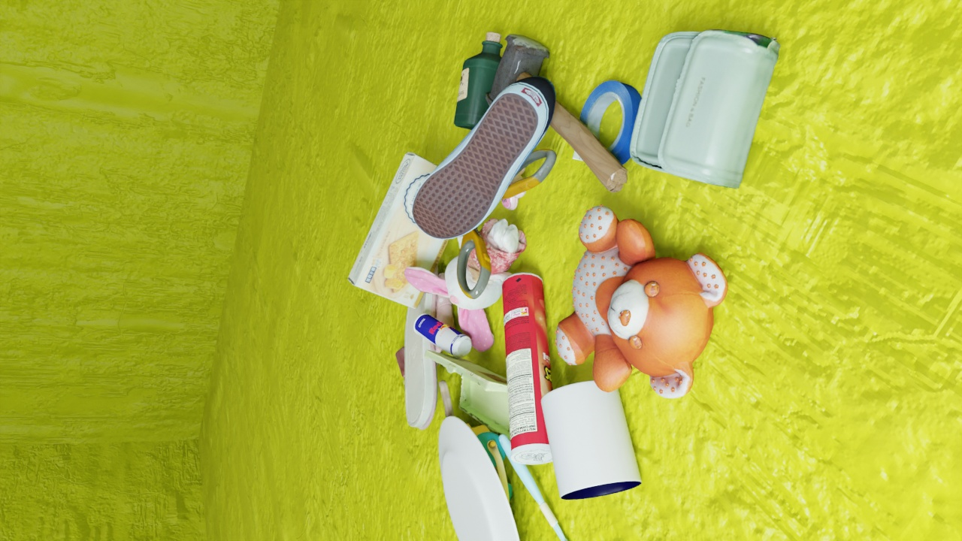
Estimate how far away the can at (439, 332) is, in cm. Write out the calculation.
Edge pixels: (415, 321), (470, 351)
Actual size parallel to the image plane ≈ 8.6 cm
Size in the image = √((470 - 415)² + (351 - 321)²) = 63 px
Focal length ≈ 690 px
Depth = focal length · actual size / size in the image = 690 · 8.6 / 63 = 94.2 cm
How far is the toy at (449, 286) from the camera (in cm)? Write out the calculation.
Edge pixels: (451, 303), (522, 232)
Actual size parallel to the image plane ≈ 13.1 cm
Size in the image = √((522 - 451)² + (303 - 232)²) = 100 px
Depth = focal length · actual size / size in the image = 690 · 13.1 / 100 = 90.4 cm
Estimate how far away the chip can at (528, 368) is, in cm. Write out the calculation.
Edge pixels: (523, 272), (534, 465)
Actual size parallel to the image plane ≈ 21.7 cm
Size in the image = √((534 - 523)² + (465 - 272)²) = 193 px
Depth = focal length · actual size / size in the image = 690 · 21.7 / 193 = 77.6 cm
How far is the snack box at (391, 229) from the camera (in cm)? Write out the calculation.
Edge pixels: (436, 165), (376, 294)
Actual size parallel to the image plane ≈ 20.9 cm
Size in the image = √((436 - 376)² + (294 - 165)²) = 142 px
Depth = focal length · actual size / size in the image = 690 · 20.9 / 142 = 101.6 cm
